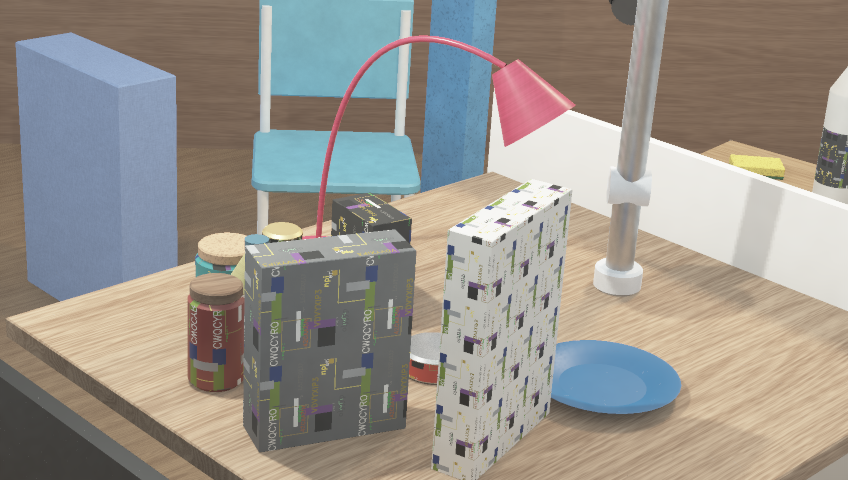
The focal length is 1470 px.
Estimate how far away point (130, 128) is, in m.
3.696
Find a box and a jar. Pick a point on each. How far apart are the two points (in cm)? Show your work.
Box: at (327, 338), depth ≈ 164.8 cm
Jar: at (215, 332), depth ≈ 175.5 cm
Offset across the image ≈ 14.0 cm
Depth offset = 175.5 - 164.8 = 10.7 cm
Straight-line distance = √(offset across the image² + depth offset²) = √(14.0² + 10.7²) = 17.6 cm
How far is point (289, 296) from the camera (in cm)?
160.8
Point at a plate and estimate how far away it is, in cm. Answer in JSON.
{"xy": [612, 377], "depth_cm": 188.0}
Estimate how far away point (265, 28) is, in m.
4.015
